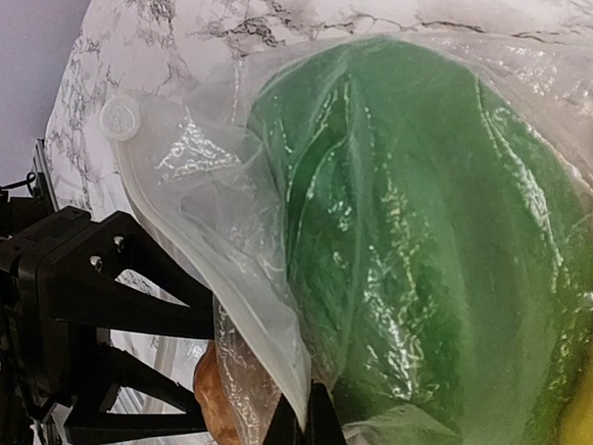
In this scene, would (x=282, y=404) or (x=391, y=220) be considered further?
(x=391, y=220)

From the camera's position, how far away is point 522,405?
3.82 inches

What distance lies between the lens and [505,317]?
0.103 meters

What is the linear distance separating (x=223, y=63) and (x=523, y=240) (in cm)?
19.5

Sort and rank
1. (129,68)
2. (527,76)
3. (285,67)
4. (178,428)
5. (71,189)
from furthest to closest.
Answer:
(71,189)
(129,68)
(285,67)
(178,428)
(527,76)

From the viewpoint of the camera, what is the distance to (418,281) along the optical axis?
116 millimetres

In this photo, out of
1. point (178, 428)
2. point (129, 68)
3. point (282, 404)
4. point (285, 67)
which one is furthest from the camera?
point (129, 68)

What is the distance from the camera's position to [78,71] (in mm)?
421

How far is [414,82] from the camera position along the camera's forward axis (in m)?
0.123

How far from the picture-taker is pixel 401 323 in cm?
11.7

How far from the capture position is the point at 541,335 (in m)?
0.096

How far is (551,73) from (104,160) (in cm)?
36.5

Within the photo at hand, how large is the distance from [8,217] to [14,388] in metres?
0.439

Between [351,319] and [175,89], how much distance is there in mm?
211

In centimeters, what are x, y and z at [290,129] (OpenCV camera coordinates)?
(-0.3, -4.1, 15.0)

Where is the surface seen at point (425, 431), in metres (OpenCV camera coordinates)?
(0.050, 0.081, 0.114)

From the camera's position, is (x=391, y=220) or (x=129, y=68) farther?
(x=129, y=68)

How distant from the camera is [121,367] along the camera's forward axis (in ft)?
0.549

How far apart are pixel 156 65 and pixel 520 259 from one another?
0.291 meters

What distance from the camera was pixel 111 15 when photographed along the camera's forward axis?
0.356 meters

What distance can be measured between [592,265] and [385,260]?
2.97 inches

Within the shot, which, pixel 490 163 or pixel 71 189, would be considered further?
pixel 71 189

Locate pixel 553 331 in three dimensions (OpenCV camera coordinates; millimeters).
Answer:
(87, 37, 93)
